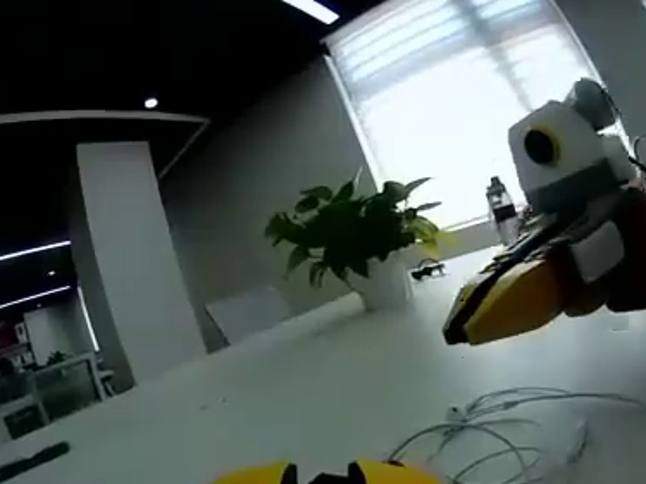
* **Euclidean the surface at 250,245–the white earphones at pixel 583,441 (metres):** 3.26
* **the surface at 583,210 z distance from camera (metres):** 0.19
* **distance the surface at 162,229 to the surface at 55,367 (metres):** 1.54
* **foreground pick, the surface at 250,245 vs the surface at 54,298:** surface at 250,245
* **depth of the white earphones at pixel 583,441 (metres):** 0.14
* **camera distance difference the surface at 162,229 vs the surface at 99,264 (metres):** 0.52
